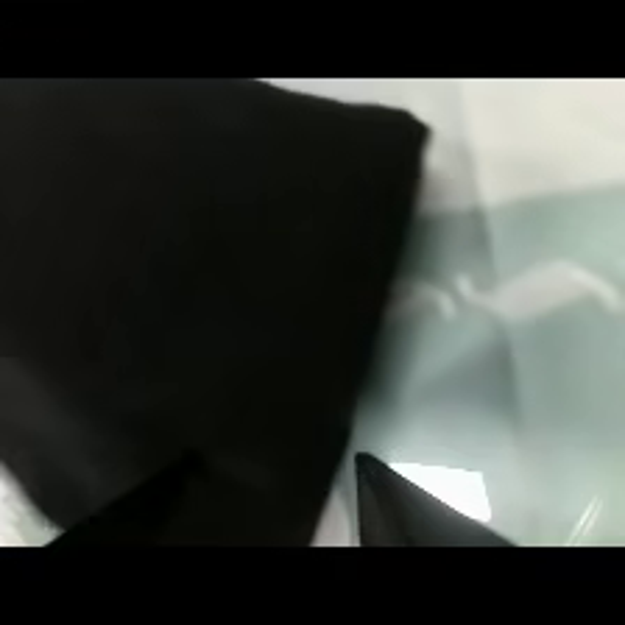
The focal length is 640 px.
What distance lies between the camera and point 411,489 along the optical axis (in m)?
0.163

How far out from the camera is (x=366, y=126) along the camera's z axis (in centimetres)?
15.5

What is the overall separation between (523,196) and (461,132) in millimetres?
19

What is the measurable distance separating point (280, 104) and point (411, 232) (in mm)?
49

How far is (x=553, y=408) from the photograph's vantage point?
151 mm

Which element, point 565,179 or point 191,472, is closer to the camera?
point 565,179

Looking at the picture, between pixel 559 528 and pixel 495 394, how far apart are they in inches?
1.46

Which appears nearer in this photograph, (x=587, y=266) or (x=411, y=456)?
(x=587, y=266)

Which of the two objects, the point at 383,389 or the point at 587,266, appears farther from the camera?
the point at 383,389

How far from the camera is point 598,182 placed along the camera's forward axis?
0.126m

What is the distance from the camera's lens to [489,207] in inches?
5.60

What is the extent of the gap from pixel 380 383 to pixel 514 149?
0.245 ft

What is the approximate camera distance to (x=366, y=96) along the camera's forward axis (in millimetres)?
152

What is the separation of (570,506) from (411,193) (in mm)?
86

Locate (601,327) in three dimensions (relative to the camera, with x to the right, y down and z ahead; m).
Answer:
(0.070, -0.004, 0.136)

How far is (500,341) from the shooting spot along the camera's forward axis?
154 mm

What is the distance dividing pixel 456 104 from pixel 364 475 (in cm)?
10.0

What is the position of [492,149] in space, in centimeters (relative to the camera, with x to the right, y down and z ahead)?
(4.7, -4.2, 13.6)

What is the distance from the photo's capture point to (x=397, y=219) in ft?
0.520

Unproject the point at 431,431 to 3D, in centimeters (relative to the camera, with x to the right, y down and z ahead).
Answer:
(4.5, 2.3, 17.9)

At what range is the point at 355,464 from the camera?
19.4 cm
